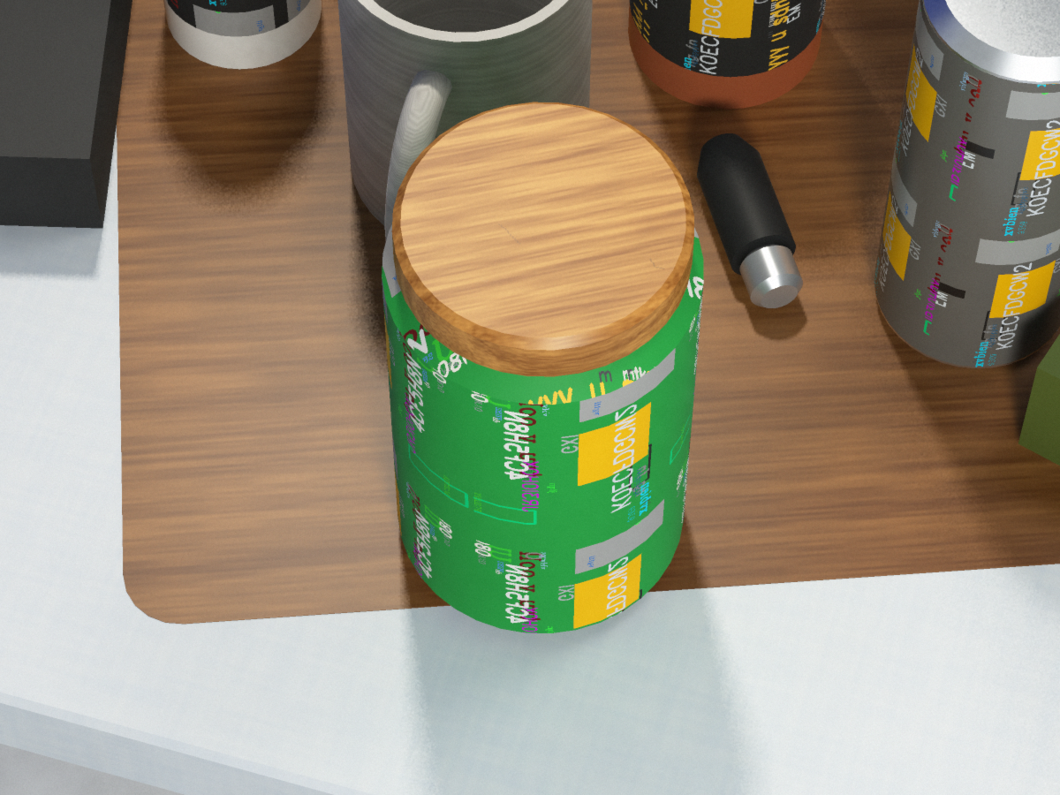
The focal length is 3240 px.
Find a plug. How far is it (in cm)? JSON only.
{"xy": [749, 220], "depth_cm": 87.9}
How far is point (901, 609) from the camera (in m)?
0.836
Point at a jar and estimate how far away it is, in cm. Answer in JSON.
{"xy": [541, 364], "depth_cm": 72.3}
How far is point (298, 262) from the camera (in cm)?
89.3
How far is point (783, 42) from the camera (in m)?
0.902
